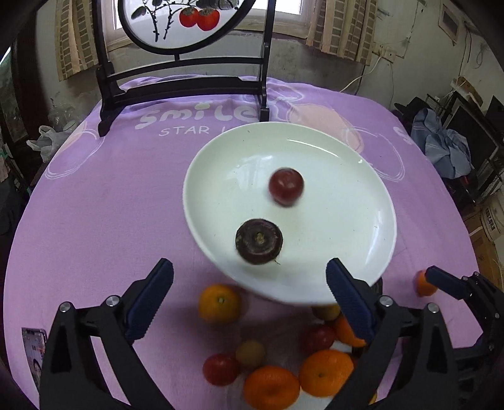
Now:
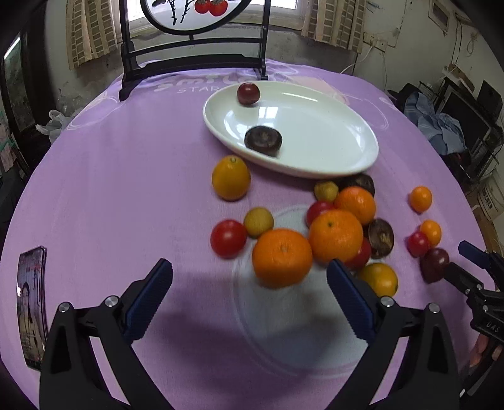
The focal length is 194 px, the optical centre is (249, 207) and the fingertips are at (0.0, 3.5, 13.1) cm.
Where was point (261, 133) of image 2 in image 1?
[255, 235]
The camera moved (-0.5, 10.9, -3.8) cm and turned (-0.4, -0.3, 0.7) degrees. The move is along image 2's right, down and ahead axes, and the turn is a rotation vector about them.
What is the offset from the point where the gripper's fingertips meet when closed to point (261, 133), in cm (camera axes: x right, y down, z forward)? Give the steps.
In image 1: (255, 235)
Lens distortion: small
With the camera's turn undone = (255, 235) rotated by (0.4, 0.3, -0.7) degrees = (256, 234)
Disparity in y = 234 - 133 = 101 px
Pixels from centre = 234 - 207 = 27 px
Depth = (focal length * move down - pixels from centre * move ahead) / disparity = (194 * 10.9 - 27 * (-3.8)) / 101 = (2114.6 - (-102.6)) / 101 = 2217.2 / 101 = 22.0 cm
Right of the camera: about 1.5 cm
Down from the camera: about -8.9 cm
From the fingertips = (right, down, depth) - fingertips = (1.5, -8.9, 22.0) - (0.0, 3.5, 13.1) = (1.5, -12.4, 8.9) cm
Is that point where the fingertips would close? no
